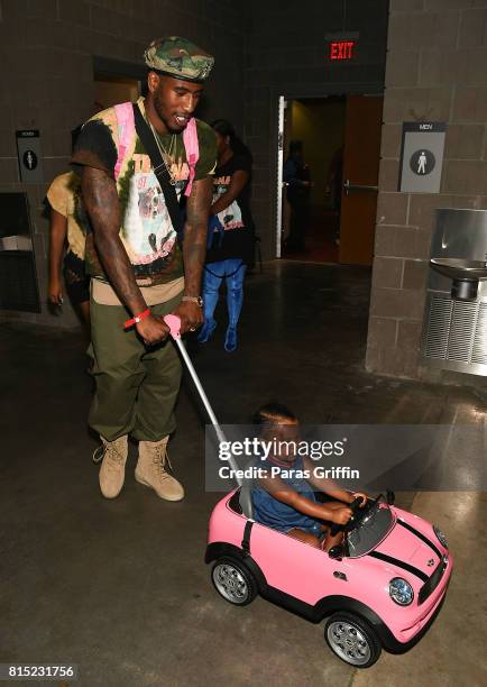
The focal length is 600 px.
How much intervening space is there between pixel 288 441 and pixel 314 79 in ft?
24.4

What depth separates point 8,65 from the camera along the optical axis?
18.2ft

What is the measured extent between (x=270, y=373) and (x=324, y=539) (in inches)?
99.8

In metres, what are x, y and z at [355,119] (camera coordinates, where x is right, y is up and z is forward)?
(1.59, 3.19, 8.55)

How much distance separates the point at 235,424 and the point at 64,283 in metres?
2.78

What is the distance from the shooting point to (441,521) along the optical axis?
2887 mm

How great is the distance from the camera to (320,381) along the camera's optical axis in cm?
461

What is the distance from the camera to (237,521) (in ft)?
7.45

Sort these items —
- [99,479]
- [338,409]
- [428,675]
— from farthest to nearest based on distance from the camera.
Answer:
[338,409] > [99,479] > [428,675]

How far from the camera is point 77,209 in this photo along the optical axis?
371 centimetres

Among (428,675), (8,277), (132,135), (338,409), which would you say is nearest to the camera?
(428,675)

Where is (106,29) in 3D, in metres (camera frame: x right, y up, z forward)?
(-1.36, 3.10, 5.93)

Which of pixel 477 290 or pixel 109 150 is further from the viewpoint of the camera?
pixel 477 290

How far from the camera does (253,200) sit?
9.18m

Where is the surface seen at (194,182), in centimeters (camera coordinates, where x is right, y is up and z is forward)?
(-22, 74, 276)

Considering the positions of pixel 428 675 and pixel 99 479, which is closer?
pixel 428 675

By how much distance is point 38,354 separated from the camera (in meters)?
5.23

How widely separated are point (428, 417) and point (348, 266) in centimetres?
538

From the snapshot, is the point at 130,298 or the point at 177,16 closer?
the point at 130,298

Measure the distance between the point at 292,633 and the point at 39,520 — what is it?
1.37 meters

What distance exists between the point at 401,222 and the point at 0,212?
13.1 feet

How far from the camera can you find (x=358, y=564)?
6.60 feet

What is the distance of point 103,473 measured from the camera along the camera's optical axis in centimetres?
309
